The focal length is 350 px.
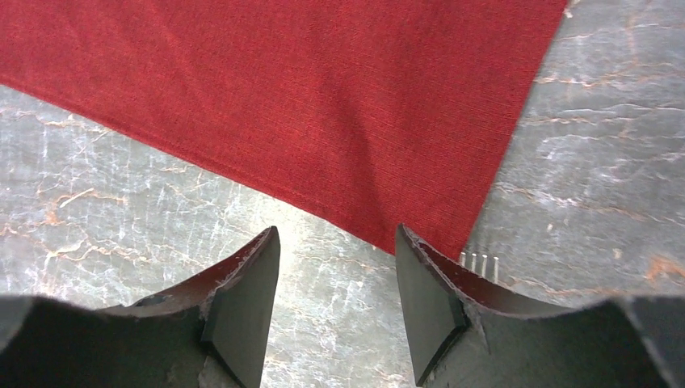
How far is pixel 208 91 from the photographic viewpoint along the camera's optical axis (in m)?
0.224

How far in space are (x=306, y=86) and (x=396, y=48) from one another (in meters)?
0.056

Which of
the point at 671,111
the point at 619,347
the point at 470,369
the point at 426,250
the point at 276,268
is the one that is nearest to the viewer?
the point at 619,347

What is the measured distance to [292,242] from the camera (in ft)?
0.706

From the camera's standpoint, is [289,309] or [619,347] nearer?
[619,347]

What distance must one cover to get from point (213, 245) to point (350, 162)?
0.106 m

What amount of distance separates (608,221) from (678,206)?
0.030m

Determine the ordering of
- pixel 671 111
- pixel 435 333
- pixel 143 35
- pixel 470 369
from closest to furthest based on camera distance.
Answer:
pixel 470 369 → pixel 435 333 → pixel 671 111 → pixel 143 35

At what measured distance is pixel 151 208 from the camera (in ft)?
0.786

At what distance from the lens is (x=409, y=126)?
0.641 feet

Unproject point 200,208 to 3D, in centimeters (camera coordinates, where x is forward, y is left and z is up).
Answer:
(23.0, 9.2, -0.8)

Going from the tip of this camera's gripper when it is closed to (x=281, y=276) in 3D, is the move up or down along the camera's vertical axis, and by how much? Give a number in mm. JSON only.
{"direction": "down", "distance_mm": 34}

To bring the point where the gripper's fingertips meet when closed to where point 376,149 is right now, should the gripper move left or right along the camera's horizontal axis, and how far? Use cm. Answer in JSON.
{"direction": "right", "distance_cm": 2.2}

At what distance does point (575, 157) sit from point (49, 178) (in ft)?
1.149

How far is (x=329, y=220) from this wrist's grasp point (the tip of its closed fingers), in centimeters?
5.8

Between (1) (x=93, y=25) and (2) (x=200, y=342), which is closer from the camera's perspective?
(2) (x=200, y=342)

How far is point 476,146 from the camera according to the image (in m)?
0.188

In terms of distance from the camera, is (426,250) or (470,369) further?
(426,250)

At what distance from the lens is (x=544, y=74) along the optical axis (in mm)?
180

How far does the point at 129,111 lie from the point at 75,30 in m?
0.078

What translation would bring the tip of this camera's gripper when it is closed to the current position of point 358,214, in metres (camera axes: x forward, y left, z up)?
(0.053, -0.012, 0.006)

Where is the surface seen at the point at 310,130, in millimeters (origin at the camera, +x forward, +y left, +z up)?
(208, 18, 38)

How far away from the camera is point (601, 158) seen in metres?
0.175

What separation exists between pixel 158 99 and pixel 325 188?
0.130 meters

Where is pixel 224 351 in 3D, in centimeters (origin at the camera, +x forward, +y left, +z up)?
(7.7, 2.6, -3.5)

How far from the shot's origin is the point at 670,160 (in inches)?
6.60

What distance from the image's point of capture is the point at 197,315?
0.210 ft
